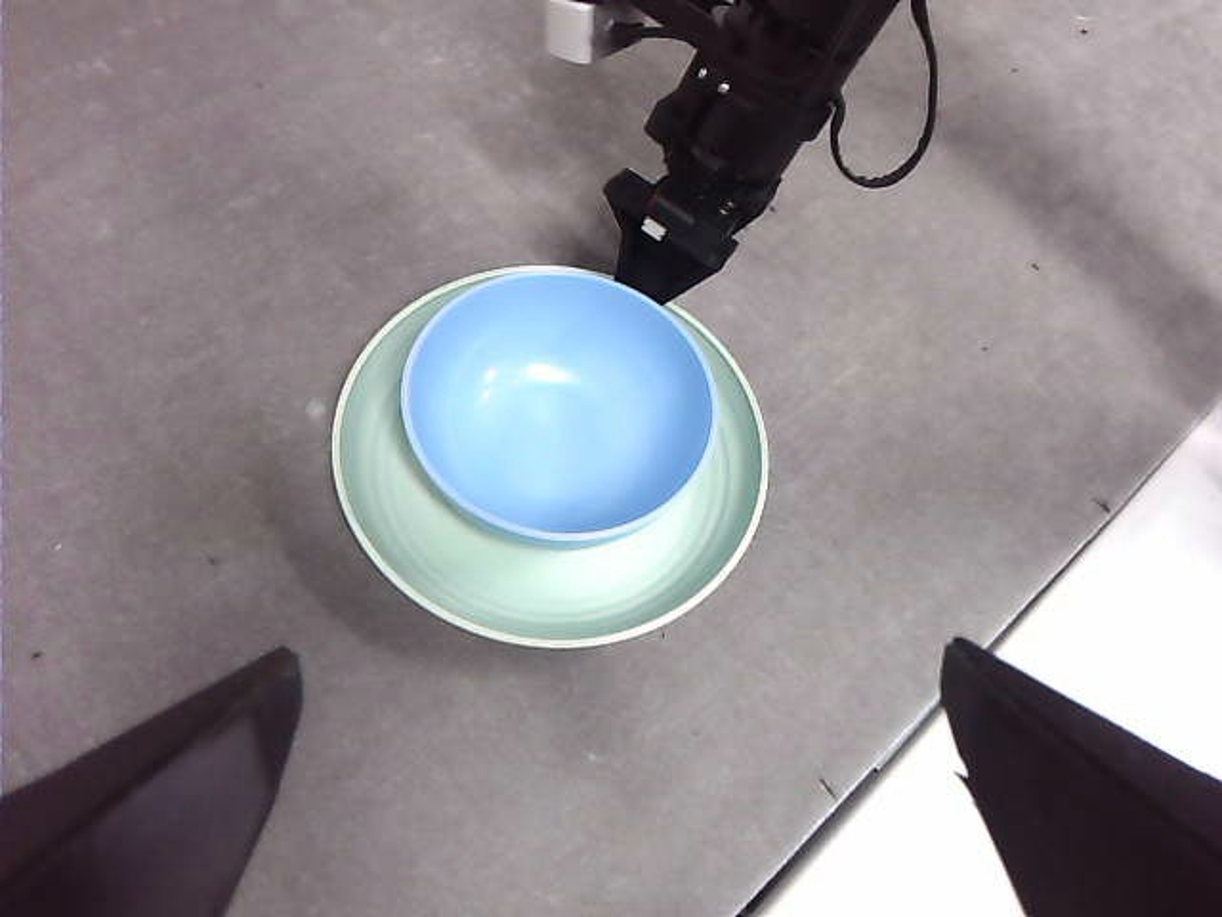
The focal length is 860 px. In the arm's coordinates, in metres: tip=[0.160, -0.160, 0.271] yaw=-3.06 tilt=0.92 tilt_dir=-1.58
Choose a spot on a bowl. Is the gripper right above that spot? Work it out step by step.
Bowl: pixel (556, 402)
Where the gripper would land: (555, 879)
Error right in the image ~ -0.009 m
Error up in the image ~ 0.210 m
Image right, in the arm's axes = (cos(yaw), sin(yaw)) = (cos(-3.06), sin(-3.06)) = (-0.997, -0.082)
Image up, in the arm's axes = (-sin(yaw), cos(yaw)) = (0.082, -0.997)
Move = error right * image right + error up * image up = -0.009 * (-0.997, -0.082) + 0.210 * (0.082, -0.997) = (0.026, -0.209) m
New position = tip + move = (0.160, -0.160) + (0.026, -0.209) = (0.186, -0.369) m
Distance to move = sqrt(0.026**2 + (-0.209)**2) = 0.211 m
Lined up (within 0.02 m)? 0.211 >= 0.02, so no
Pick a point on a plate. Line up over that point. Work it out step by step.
Plate: pixel (575, 595)
Where the gripper would land: (555, 879)
Error right in the image ~ 0.003 m
Error up in the image ~ 0.107 m
Image right, in the arm's axes = (cos(yaw), sin(yaw)) = (cos(-3.06), sin(-3.06)) = (-0.997, -0.082)
Image up, in the arm's axes = (-sin(yaw), cos(yaw)) = (0.082, -0.997)
Move = error right * image right + error up * image up = 0.003 * (-0.997, -0.082) + 0.107 * (0.082, -0.997) = (0.006, -0.107) m
New position = tip + move = (0.160, -0.160) + (0.006, -0.107) = (0.166, -0.267) m
Distance to move = sqrt(0.006**2 + (-0.107)**2) = 0.107 m
Lined up before moving (within 0.02 m)? 0.107 >= 0.02, so no
